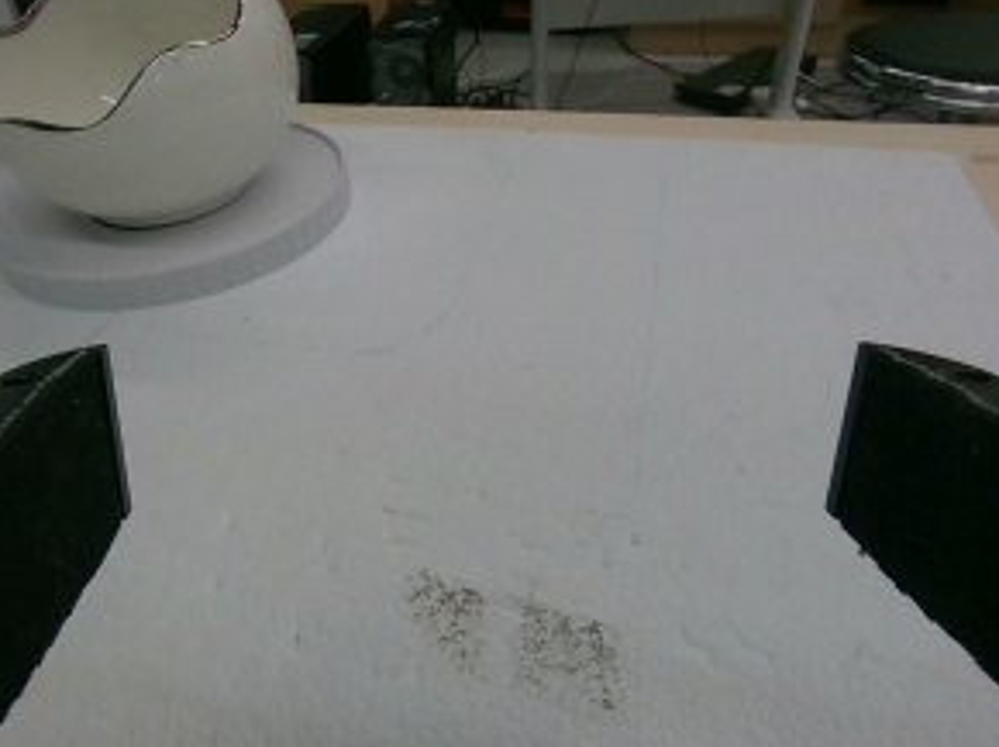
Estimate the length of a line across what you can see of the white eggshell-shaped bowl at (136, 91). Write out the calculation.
Actual span ≈ 12.6 cm
Opposite edges: (2, 159), (285, 18)
Apparent span = √((285 - 2)² + (159 - 18)²) = 316 px
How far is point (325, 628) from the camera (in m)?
0.180
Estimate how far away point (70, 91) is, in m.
0.349
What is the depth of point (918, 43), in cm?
99.2
